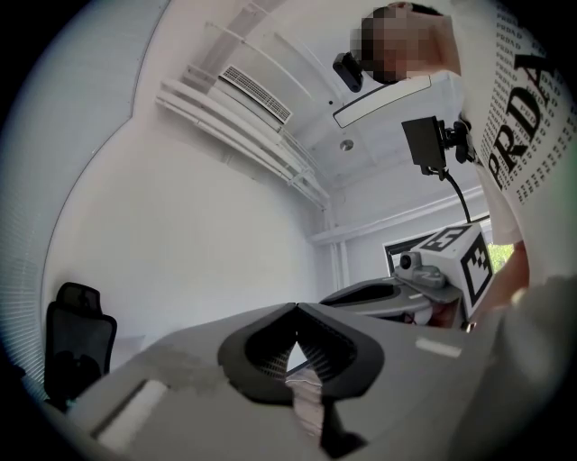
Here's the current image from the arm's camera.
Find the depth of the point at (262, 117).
4.4 feet
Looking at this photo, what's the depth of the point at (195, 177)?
4.2 feet
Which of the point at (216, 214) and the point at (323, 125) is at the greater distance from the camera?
The point at (323, 125)
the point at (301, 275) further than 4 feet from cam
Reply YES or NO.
YES
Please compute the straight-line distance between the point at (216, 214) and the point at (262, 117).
4.2 feet
